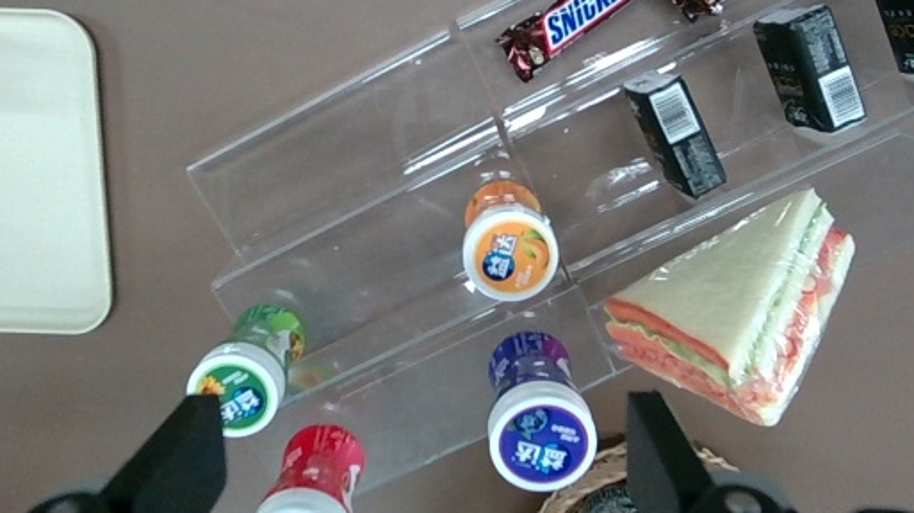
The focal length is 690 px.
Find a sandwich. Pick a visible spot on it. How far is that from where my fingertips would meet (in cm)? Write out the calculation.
Where the fingertips would meet: at (431, 398), depth ≈ 15.5 cm
Sandwich: at (726, 321), depth ≈ 33.3 cm
Forward = object depth − fingertip depth = 33.3 − 15.5 = 17.8 cm
Right of the fingertips ≈ 13.2 cm
Down from the fingertips ≈ 2.4 cm
Total distance = √(forward² + right² + down²) = √(17.8² + 13.2² + 2.4²) = 22.3 cm
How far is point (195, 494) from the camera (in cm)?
12.5
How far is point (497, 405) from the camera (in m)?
0.356
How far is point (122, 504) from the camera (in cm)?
10.4
